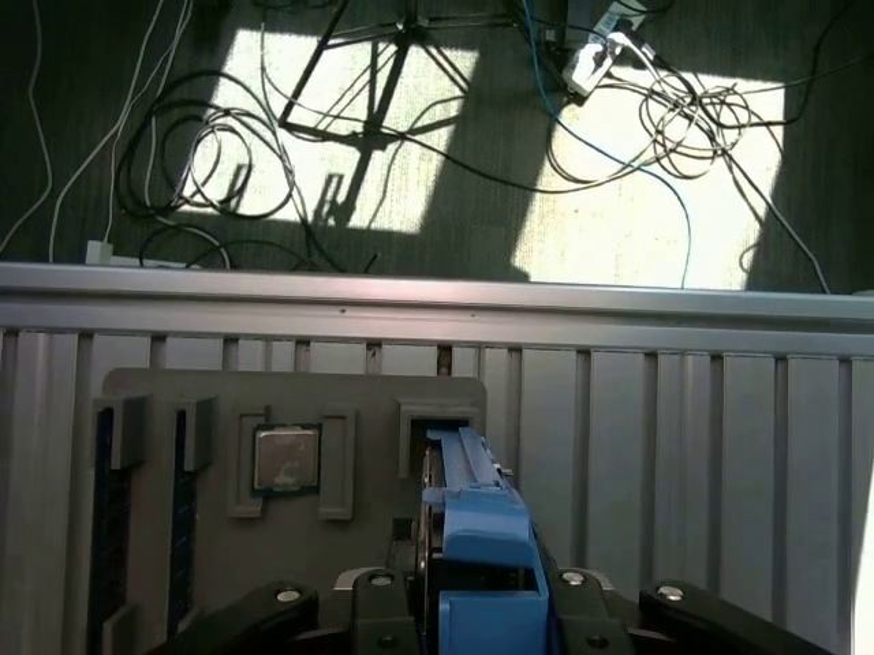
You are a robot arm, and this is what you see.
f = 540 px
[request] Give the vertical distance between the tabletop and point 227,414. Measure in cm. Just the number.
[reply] 1.6
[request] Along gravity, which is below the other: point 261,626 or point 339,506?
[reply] point 339,506
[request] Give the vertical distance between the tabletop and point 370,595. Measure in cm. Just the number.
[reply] 20.3
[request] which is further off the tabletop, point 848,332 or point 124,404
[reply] point 124,404
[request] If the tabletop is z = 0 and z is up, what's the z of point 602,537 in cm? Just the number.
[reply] 0.0
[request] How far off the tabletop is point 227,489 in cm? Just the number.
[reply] 1.6
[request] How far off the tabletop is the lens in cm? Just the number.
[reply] 30.6
